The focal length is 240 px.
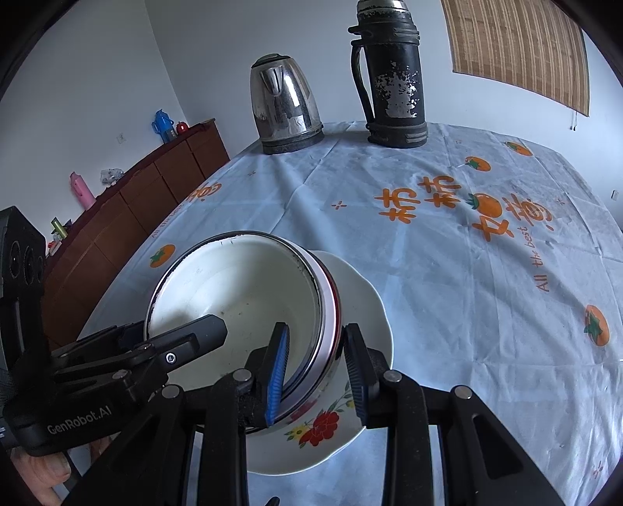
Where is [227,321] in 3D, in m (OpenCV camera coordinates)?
(-0.063, 0.039, 0.163)

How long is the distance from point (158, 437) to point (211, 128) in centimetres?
256.2

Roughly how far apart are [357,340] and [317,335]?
0.02 m

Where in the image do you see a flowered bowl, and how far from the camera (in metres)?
(362, 311), 0.158 metres

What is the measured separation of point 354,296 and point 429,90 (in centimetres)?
170.2

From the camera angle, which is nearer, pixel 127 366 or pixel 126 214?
pixel 127 366

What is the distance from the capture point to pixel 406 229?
0.842 feet

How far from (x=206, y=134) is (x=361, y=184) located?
2246mm

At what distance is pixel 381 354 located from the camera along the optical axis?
9.6 centimetres

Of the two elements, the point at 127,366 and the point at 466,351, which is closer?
the point at 127,366

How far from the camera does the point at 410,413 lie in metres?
0.06

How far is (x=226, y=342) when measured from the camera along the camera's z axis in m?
0.16

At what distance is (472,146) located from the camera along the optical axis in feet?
1.27

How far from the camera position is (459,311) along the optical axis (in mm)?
178

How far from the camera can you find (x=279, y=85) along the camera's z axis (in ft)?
1.30

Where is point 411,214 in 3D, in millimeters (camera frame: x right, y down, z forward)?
(120, -66, 273)

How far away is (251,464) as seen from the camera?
102 millimetres

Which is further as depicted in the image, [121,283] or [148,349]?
[121,283]
